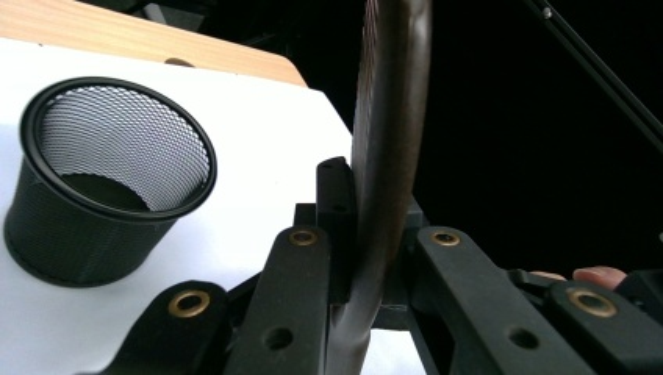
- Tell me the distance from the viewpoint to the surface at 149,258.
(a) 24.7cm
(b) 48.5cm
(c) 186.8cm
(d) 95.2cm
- a
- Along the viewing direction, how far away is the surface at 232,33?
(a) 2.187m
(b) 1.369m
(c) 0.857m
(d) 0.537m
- b
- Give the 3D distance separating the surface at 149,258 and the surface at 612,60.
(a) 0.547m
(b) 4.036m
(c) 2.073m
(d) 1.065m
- d
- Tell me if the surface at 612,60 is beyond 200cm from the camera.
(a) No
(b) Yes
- a
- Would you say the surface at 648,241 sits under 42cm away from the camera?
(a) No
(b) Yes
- a
